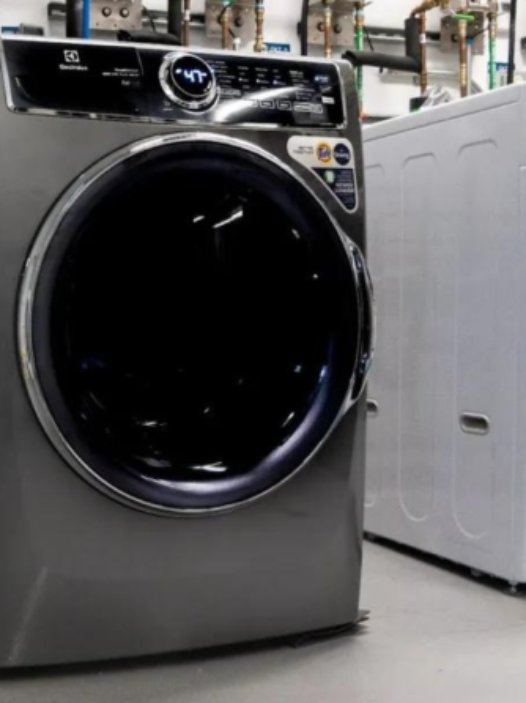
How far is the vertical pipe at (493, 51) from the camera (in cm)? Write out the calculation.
Opposite edges: (492, 3), (490, 89)
Physical span ≈ 25.4 cm
Span in the image = sqrt((492 - 490)^2 + (89 - 3)^2) = 86 px
Focal length ≈ 1080 px
Depth = focal length * physical span / span in the image = 1080 * 25.4 / 86 = 319.0 cm
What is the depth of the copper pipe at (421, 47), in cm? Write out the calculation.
Opposite edges: (421, 3), (422, 95)
Physical span ≈ 26.1 cm
Span in the image = sqrt((422 - 421)^2 + (95 - 3)^2) = 92 px
Depth = focal length * physical span / span in the image = 1080 * 26.1 / 92 = 306.4 cm
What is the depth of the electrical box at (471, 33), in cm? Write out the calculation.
Opposite edges: (439, 30), (485, 30)
Physical span ≈ 13.4 cm
Span in the image = 485 - 439 = 46 px
Depth = focal length * physical span / span in the image = 1080 * 13.4 / 46 = 314.6 cm
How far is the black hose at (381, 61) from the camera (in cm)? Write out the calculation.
Opposite edges: (341, 56), (421, 65)
Physical span ≈ 21.6 cm
Span in the image = sqrt((421 - 341)^2 + (65 - 56)^2) = 81 px
Depth = focal length * physical span / span in the image = 1080 * 21.6 / 81 = 288.0 cm
